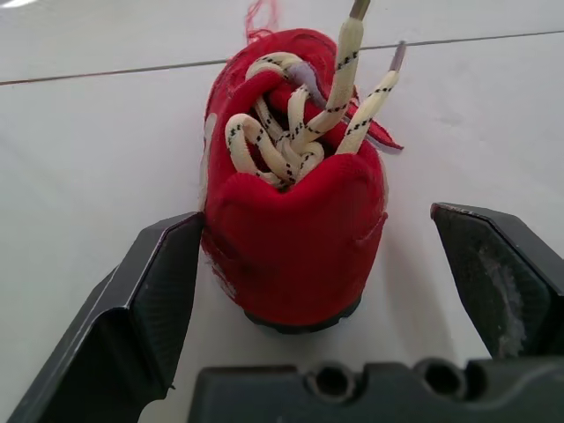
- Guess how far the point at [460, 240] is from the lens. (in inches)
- 3.3 in
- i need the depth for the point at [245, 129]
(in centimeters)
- 8.7 cm
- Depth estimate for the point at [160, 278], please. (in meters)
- 0.069 m
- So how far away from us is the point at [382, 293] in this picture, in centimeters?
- 11.6 cm
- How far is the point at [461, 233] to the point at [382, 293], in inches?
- 1.6 in
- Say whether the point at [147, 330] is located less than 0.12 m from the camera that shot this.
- yes
